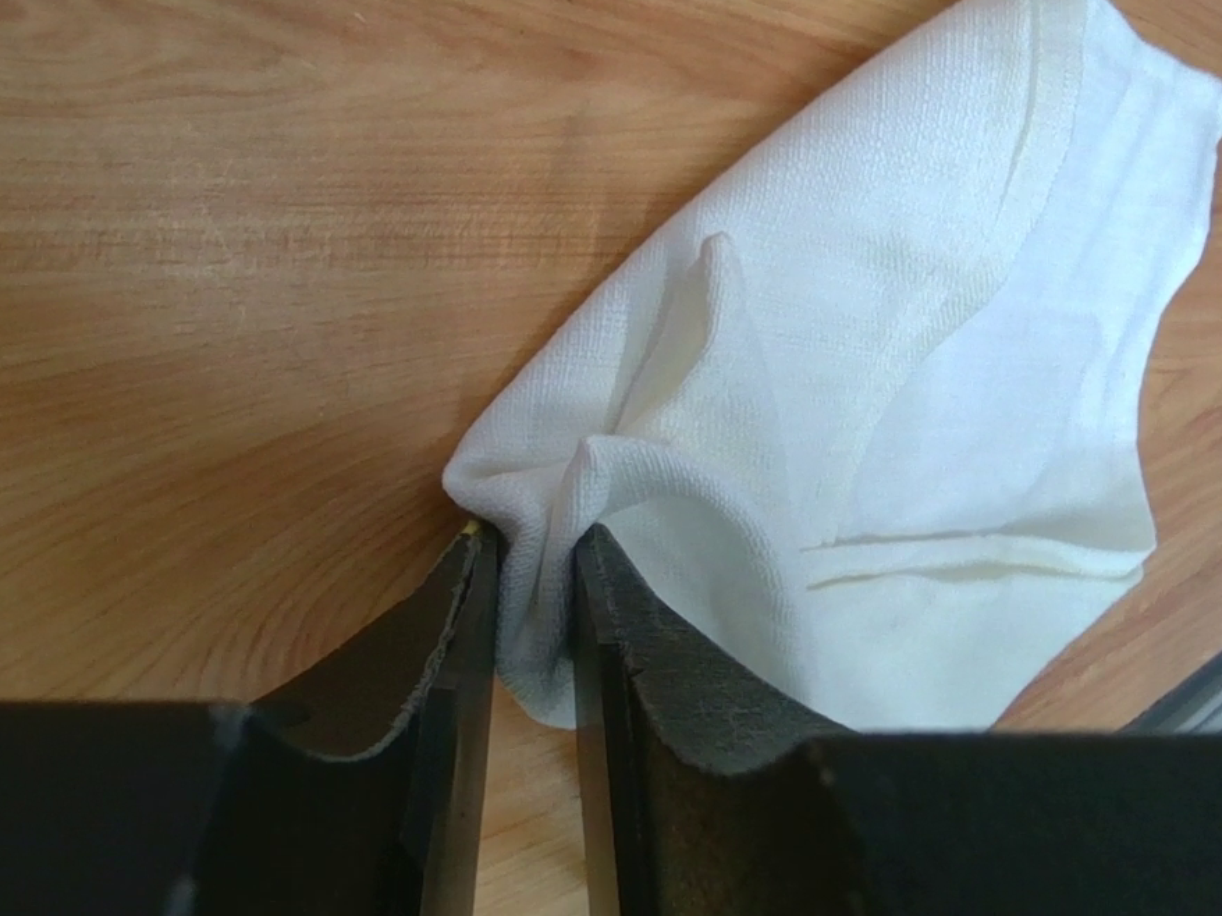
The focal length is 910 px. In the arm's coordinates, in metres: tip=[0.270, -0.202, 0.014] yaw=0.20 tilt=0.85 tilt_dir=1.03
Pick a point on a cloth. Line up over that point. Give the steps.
Cloth: pixel (826, 403)
Spot straight below the gripper: (534, 545)
Error right in the image ≈ 0.087 m
Error up in the image ≈ 0.010 m
Image right, in the arm's axes = (cos(yaw), sin(yaw)) = (cos(0.20), sin(0.20)) = (0.980, 0.199)
Image up, in the arm's axes = (-sin(yaw), cos(yaw)) = (-0.199, 0.980)
Move = error right × image right + error up × image up = 0.087 × (0.980, 0.199) + 0.010 × (-0.199, 0.980) = (0.083, 0.027) m
Target = tip + move = (0.270, -0.202) + (0.083, 0.027) = (0.353, -0.175) m
Length of the move = √(0.083² + 0.027²) = 0.087 m
Lined up before moving (within 0.02 m)? 0.087 ≥ 0.02, so no
